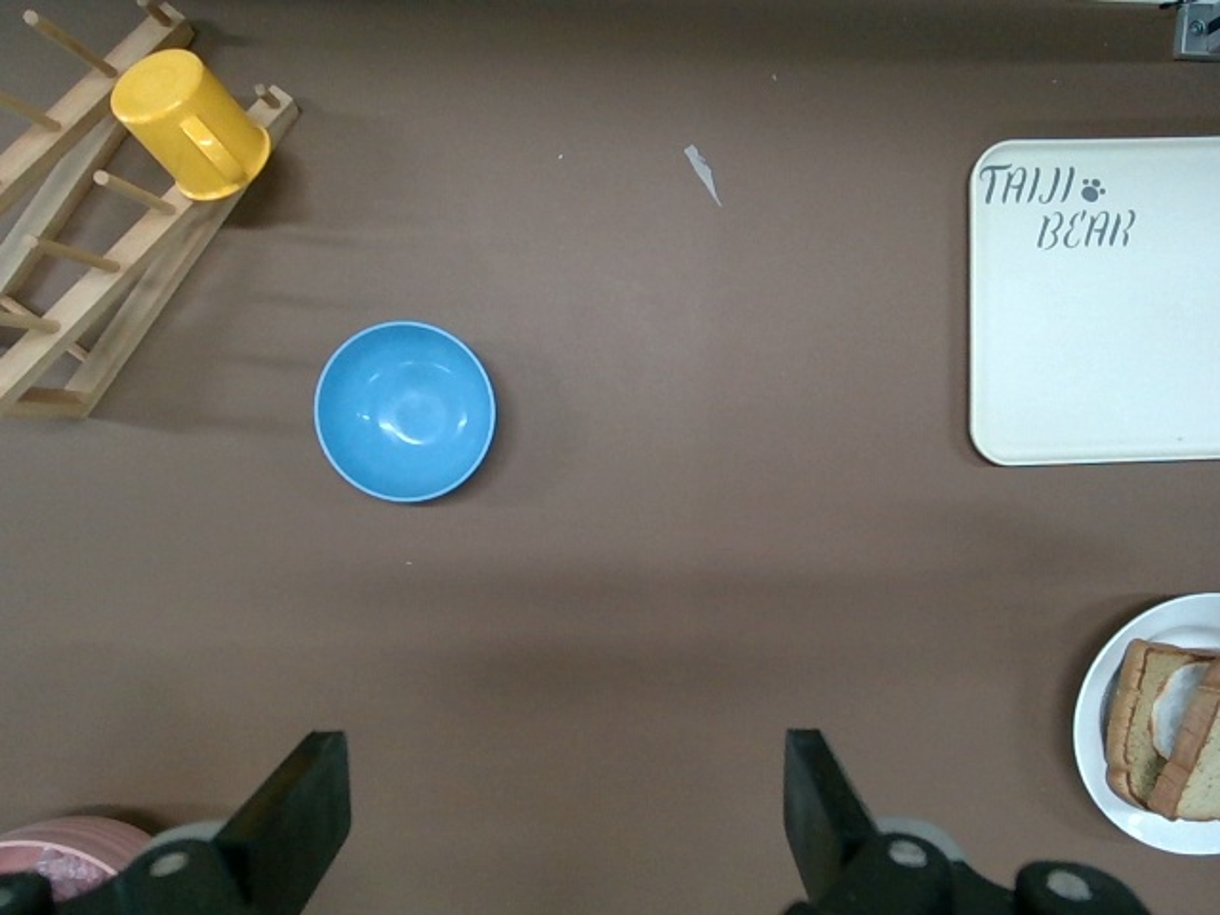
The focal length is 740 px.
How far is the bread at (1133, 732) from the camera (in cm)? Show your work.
Physical span ≈ 12.5 cm
Opposite edges: (1109, 784), (1175, 647)
Span in pixels = √((1175 − 1109)² + (784 − 647)²) = 152 px
Depth = focal length × physical span / span in pixels = 740 × 12.5 / 152 = 60.9 cm
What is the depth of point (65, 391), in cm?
57.1
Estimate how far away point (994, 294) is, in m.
0.606
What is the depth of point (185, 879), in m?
0.100
